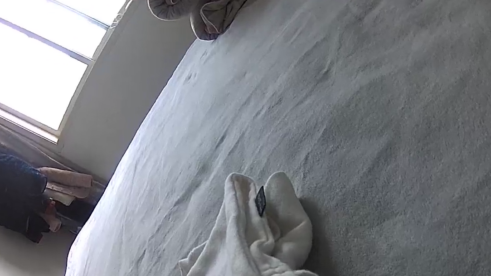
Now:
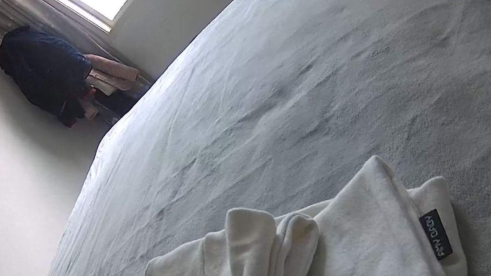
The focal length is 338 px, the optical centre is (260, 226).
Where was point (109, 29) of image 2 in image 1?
[56, 139]
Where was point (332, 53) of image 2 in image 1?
[239, 119]
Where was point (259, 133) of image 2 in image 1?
[190, 212]
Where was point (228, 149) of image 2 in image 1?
[169, 234]
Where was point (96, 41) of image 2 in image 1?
[46, 154]
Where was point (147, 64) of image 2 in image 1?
[98, 168]
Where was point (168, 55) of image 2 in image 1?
[117, 155]
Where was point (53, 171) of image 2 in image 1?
out of view
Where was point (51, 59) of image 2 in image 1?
[7, 177]
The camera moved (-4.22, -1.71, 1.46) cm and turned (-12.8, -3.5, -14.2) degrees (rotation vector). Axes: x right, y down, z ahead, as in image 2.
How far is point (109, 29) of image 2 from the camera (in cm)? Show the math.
In image 1: (56, 139)
Lens distortion: too large to triangulate
Depth by eye ≈ 216.8 cm
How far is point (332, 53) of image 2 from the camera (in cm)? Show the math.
In image 1: (239, 119)
Lens distortion: too large to triangulate
Depth by eye ≈ 34.9 cm
